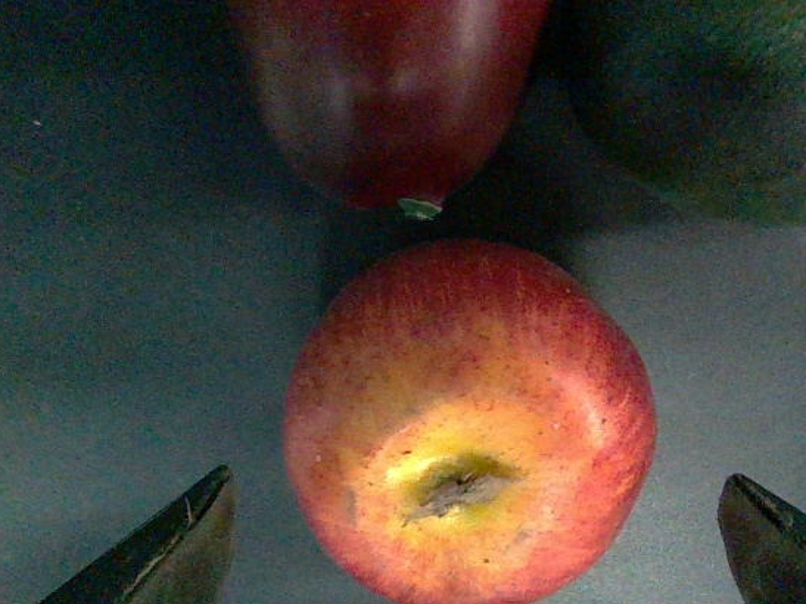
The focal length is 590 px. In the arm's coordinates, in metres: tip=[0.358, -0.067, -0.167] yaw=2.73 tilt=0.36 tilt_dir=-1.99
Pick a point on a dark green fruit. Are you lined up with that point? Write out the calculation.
Dark green fruit: pixel (738, 103)
Going straight down, the gripper lands at: (474, 485)
Offset right in the picture ≈ 0.041 m
Offset up in the picture ≈ 0.065 m
Picture right, in the arm's axes = (cos(yaw), sin(yaw)) = (cos(2.73), sin(2.73)) = (-0.916, 0.400)
Picture up, in the arm's axes = (-sin(yaw), cos(yaw)) = (-0.400, -0.916)
Move = offset right * picture right + offset up * picture up = 0.041 * (-0.916, 0.400) + 0.065 * (-0.400, -0.916) = (-0.064, -0.043) m
New position = tip + move = (0.358, -0.067) + (-0.064, -0.043) = (0.294, -0.110) m
Distance to move = sqrt((-0.064)^2 + (-0.043)^2) = 0.077 m
Lined up (within 0.02 m)? 0.077 >= 0.02, so no
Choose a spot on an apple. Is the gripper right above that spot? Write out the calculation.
Apple: pixel (470, 427)
Going straight down, the gripper lands at: (474, 485)
Offset right in the picture ≈ -0.001 m
Offset up in the picture ≈ 0.012 m
Picture right, in the arm's axes = (cos(yaw), sin(yaw)) = (cos(2.73), sin(2.73)) = (-0.916, 0.400)
Picture up, in the arm's axes = (-sin(yaw), cos(yaw)) = (-0.400, -0.916)
Move = offset right * picture right + offset up * picture up = -0.001 * (-0.916, 0.400) + 0.012 * (-0.400, -0.916) = (-0.004, -0.011) m
New position = tip + move = (0.358, -0.067) + (-0.004, -0.011) = (0.354, -0.078) m
Distance to move = sqrt((-0.004)^2 + (-0.011)^2) = 0.012 m
Lined up (within 0.02 m)? 0.012 < 0.02, so yes
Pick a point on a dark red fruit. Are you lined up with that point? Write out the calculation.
Dark red fruit: pixel (386, 95)
Going straight down, the gripper lands at: (474, 485)
Offset right in the picture ≈ -0.016 m
Offset up in the picture ≈ 0.067 m
Picture right, in the arm's axes = (cos(yaw), sin(yaw)) = (cos(2.73), sin(2.73)) = (-0.916, 0.400)
Picture up, in the arm's axes = (-sin(yaw), cos(yaw)) = (-0.400, -0.916)
Move = offset right * picture right + offset up * picture up = -0.016 * (-0.916, 0.400) + 0.067 * (-0.400, -0.916) = (-0.012, -0.068) m
New position = tip + move = (0.358, -0.067) + (-0.012, -0.068) = (0.346, -0.135) m
Distance to move = sqrt((-0.012)^2 + (-0.068)^2) = 0.069 m
Lined up (within 0.02 m)? 0.069 >= 0.02, so no
